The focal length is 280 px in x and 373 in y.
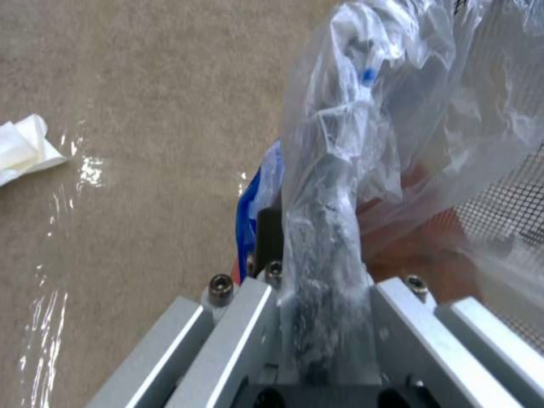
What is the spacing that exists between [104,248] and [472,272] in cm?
46.0

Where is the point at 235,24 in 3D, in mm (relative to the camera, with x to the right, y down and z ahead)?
(-89, -330, 687)

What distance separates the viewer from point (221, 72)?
621 mm

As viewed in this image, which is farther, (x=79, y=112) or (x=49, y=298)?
(x=79, y=112)

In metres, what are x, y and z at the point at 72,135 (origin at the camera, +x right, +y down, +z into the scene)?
(-0.336, -0.085, 0.466)

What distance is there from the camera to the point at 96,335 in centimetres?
38.3

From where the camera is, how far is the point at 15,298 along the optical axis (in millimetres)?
368

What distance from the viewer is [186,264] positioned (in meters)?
0.456

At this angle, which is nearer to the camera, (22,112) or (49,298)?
(49,298)

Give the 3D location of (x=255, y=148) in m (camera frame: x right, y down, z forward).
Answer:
(-0.033, -0.085, 0.581)

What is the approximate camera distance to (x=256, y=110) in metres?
0.616

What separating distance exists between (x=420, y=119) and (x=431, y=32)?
1.20 inches

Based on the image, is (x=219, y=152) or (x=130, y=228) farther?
(x=219, y=152)

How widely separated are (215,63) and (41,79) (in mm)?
317

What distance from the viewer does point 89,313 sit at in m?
0.389

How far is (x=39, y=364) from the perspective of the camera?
353 mm

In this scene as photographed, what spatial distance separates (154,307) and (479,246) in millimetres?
405

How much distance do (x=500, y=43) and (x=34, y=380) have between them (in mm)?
515

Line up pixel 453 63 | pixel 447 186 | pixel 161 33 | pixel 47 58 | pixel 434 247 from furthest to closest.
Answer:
1. pixel 161 33
2. pixel 47 58
3. pixel 434 247
4. pixel 447 186
5. pixel 453 63

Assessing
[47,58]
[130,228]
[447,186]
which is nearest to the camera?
[447,186]

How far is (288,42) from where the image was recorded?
28.75 inches

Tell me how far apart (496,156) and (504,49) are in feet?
0.146

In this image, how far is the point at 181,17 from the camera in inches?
25.03
